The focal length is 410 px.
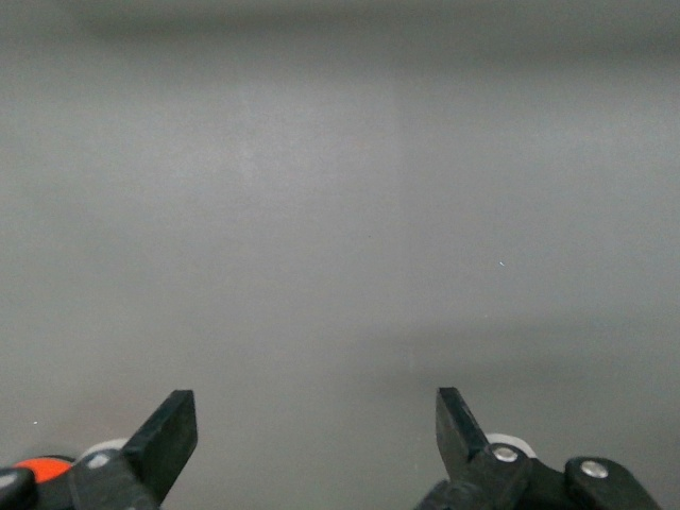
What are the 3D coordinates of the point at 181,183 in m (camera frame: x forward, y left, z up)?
(0.578, 0.228, 0.107)

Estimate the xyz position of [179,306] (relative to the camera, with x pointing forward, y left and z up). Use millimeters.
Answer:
(593, 237, -68)

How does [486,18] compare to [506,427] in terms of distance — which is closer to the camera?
[486,18]

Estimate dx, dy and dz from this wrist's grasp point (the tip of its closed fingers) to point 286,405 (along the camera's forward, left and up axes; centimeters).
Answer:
(44.0, 7.4, -15.2)

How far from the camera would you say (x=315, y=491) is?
0.616 m

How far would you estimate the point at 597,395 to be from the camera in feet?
1.966

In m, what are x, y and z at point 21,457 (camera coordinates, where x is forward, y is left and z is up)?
(0.615, 0.483, -0.297)

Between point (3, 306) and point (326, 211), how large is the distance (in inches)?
19.33

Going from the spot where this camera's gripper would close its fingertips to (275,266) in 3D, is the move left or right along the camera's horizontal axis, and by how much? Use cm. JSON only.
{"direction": "left", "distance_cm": 8.6}

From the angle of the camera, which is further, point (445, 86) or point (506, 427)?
point (506, 427)

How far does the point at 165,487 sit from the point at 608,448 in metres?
0.689

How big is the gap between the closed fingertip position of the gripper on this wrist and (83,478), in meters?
0.085

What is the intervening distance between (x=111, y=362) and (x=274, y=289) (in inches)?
10.53

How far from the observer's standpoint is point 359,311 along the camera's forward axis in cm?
59.1

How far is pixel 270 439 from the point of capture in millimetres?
610

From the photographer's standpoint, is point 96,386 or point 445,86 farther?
point 96,386

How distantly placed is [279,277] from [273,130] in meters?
0.207

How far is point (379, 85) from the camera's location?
564mm

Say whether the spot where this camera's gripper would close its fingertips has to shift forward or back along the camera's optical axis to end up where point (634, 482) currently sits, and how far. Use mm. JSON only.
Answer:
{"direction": "back", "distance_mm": 73}

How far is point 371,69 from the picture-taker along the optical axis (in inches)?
22.14

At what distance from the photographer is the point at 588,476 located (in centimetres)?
9.4

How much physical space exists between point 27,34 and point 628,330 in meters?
0.941

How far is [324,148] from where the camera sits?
1.877 feet

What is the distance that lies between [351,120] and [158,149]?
0.892 feet

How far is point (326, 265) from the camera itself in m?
0.586
